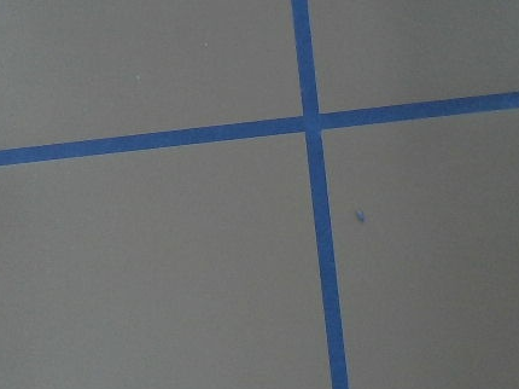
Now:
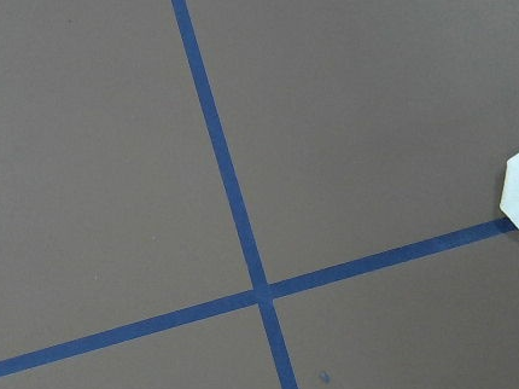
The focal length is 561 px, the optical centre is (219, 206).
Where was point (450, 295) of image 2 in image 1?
[509, 156]
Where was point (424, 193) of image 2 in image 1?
[507, 44]
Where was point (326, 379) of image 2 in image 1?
[361, 219]
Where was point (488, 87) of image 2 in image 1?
out of view
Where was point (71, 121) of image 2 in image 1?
out of view
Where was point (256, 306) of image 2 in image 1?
[303, 134]
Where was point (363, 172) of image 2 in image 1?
[447, 9]
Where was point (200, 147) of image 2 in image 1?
out of view
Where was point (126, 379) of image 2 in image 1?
[155, 186]
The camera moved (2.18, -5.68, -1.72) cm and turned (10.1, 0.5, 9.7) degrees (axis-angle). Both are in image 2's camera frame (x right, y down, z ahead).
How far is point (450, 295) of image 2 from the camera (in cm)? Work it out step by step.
In image 1: (509, 156)
Lens distortion: small
With the camera's turn undone = (509, 156) rotated by (-10.1, -0.5, -9.7) degrees = (497, 207)
Disparity in y = 207 - 295 = -88 px
Pixels from centre = 207 - 206 = 1 px
Depth = (focal length · move down - pixels from centre · move ahead) / disparity = (561 · (-5.68) - 1 · (-1.72)) / (-88) = (-3186.48 - (-1.72)) / (-88) = -3184.76 / (-88) = 36.2 cm
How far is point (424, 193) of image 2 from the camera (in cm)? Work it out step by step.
In image 1: (507, 44)
Lens distortion: small
With the camera's turn undone = (507, 44) rotated by (-10.1, -0.5, -9.7) degrees = (467, 104)
Disparity in y = 104 - 193 = -89 px
Pixels from centre = 104 - 206 = -102 px
Depth = (focal length · move down - pixels from centre · move ahead) / disparity = (561 · (-5.68) - (-102) · (-1.72)) / (-89) = (-3186.48 - 175.44) / (-89) = -3361.92 / (-89) = 37.8 cm
